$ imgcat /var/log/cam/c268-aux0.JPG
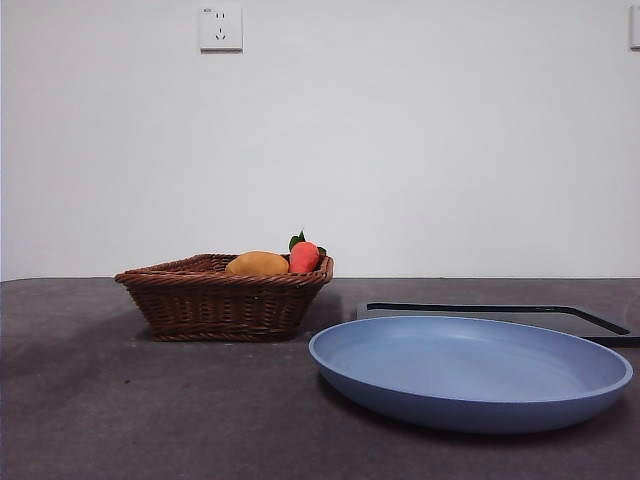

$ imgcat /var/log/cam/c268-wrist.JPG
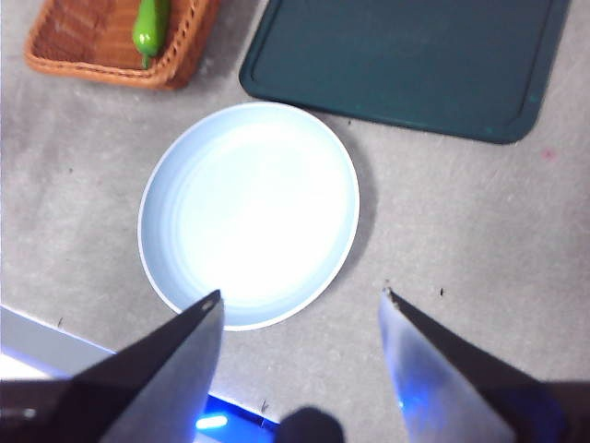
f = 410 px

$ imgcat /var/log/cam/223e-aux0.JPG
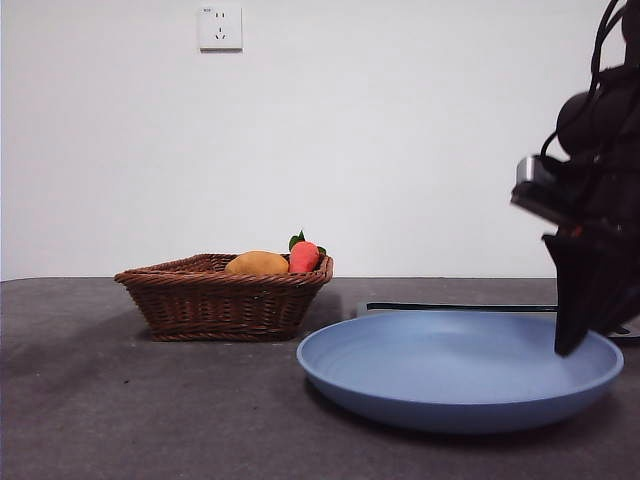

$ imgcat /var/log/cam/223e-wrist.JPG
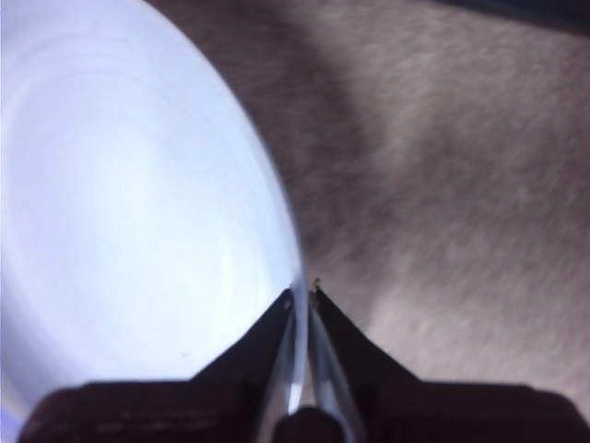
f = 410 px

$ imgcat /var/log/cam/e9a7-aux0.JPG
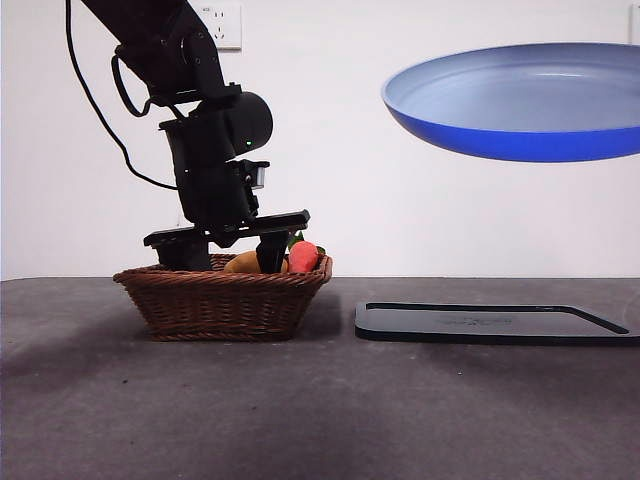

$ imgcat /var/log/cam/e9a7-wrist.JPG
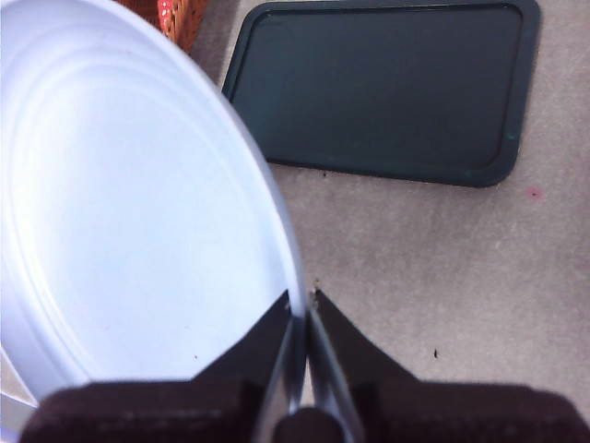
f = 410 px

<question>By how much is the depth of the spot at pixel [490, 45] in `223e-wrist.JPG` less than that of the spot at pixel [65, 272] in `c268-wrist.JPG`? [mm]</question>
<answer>303 mm</answer>
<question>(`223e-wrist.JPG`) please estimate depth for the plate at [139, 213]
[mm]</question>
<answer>Approximately 161 mm</answer>
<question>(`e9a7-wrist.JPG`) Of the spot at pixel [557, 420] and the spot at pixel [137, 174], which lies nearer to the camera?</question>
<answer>The spot at pixel [557, 420]</answer>
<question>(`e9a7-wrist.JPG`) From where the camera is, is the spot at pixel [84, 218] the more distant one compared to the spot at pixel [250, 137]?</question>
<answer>Yes</answer>
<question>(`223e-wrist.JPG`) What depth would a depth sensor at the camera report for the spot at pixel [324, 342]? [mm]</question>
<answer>Approximately 97 mm</answer>
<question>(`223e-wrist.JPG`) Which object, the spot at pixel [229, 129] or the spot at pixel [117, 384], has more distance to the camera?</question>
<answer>The spot at pixel [229, 129]</answer>
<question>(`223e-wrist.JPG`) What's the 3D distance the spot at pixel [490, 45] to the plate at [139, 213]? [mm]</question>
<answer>Approximately 131 mm</answer>
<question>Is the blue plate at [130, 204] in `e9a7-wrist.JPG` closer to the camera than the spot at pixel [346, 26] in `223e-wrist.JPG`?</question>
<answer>No</answer>
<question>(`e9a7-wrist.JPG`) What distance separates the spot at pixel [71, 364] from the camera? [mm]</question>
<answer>Approximately 212 mm</answer>
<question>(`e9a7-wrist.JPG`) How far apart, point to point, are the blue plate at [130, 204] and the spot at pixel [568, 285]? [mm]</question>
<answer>Approximately 275 mm</answer>
